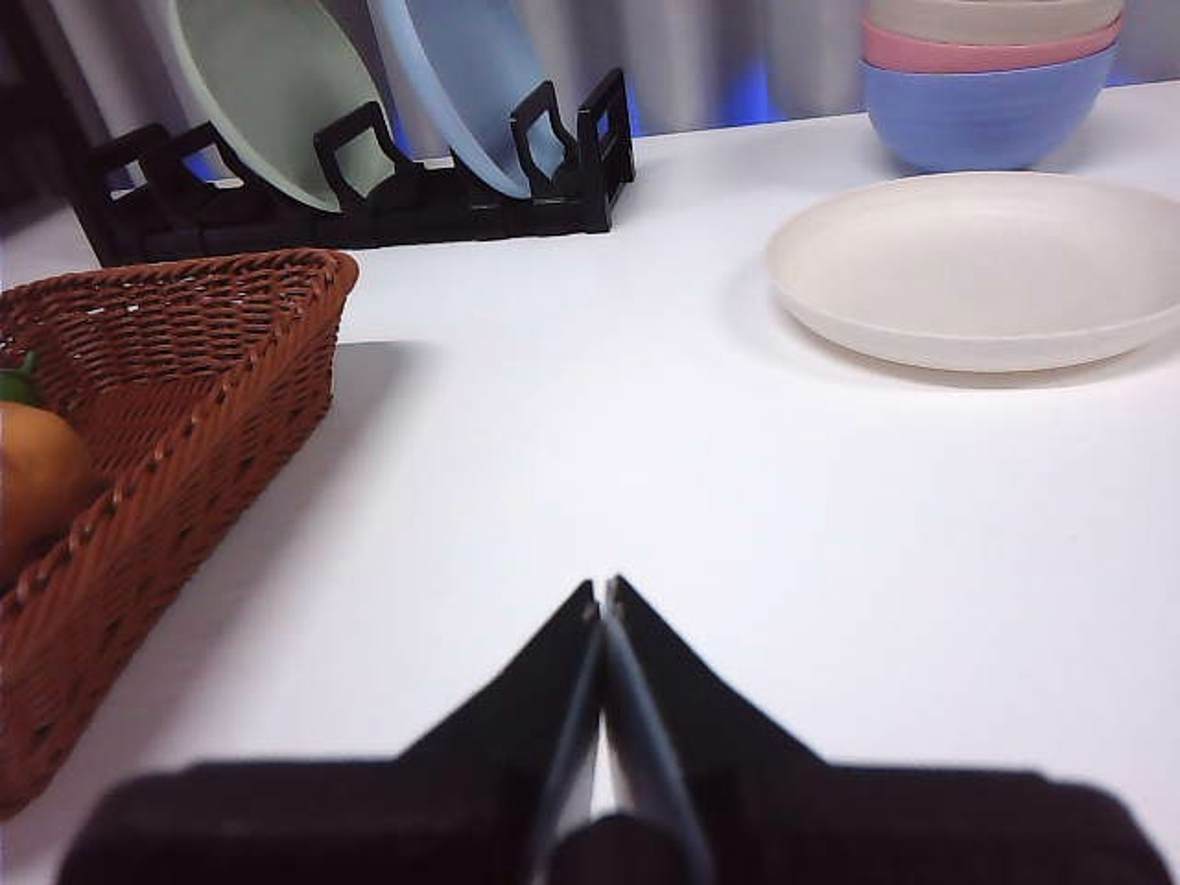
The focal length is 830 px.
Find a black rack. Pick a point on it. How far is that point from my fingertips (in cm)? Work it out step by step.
Where the fingertips would meet: pixel (611, 639), depth ≈ 12.3 cm
Black rack: pixel (177, 216), depth ≈ 64.1 cm
Forward = object depth - fingertip depth = 64.1 - 12.3 = 51.8 cm
Right of the fingertips ≈ -32.8 cm
Down from the fingertips ≈ -20.1 cm
Straight-line distance = √(forward² + right² + down²) = √(51.8² + (-32.8)² + (-20.1)²) = 64.5 cm
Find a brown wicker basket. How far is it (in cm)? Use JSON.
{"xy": [187, 367], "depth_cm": 43.0}
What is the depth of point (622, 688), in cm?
10.3
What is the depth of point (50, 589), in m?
0.219
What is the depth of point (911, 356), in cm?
34.7
